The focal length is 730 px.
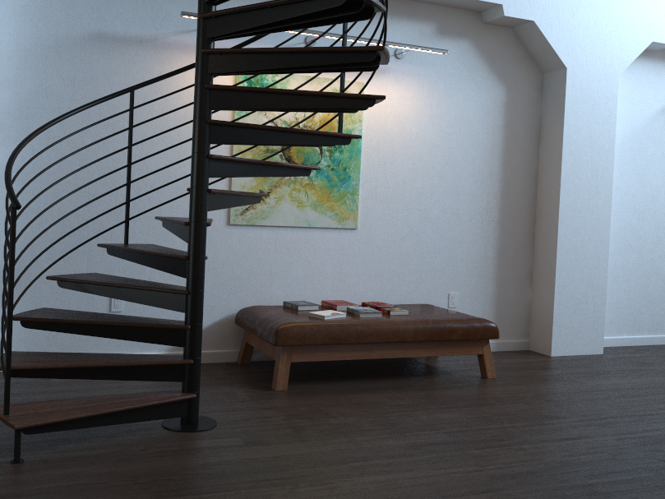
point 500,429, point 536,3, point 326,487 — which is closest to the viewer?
point 326,487

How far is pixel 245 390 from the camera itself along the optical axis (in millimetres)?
4819

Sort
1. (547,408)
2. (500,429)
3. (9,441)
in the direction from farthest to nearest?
(547,408)
(500,429)
(9,441)

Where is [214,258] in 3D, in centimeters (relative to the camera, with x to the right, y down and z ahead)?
(-90, 7, 553)

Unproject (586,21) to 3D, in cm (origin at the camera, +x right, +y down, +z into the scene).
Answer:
(225, -202, 647)

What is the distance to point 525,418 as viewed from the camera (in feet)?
14.8

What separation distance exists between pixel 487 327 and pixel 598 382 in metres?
0.96

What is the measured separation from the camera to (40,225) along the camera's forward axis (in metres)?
4.99

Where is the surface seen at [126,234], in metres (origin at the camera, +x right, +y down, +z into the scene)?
(-1.34, -0.10, 4.72)

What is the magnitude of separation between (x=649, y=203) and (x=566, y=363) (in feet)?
6.96

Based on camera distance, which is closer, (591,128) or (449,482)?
(449,482)

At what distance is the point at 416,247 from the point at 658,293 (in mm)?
2854

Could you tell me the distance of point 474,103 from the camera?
6.40 metres

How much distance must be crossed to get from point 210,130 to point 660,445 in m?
3.02

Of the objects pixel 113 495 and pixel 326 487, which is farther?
pixel 326 487

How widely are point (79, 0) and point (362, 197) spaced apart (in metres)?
2.62

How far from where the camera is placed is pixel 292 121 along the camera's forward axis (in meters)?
5.70

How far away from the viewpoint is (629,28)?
263 inches

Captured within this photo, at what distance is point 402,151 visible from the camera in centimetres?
614

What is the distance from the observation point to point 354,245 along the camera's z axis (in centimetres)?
602

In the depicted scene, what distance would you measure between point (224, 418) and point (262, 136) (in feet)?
5.31

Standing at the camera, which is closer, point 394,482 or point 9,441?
point 394,482

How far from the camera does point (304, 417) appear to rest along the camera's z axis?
428cm
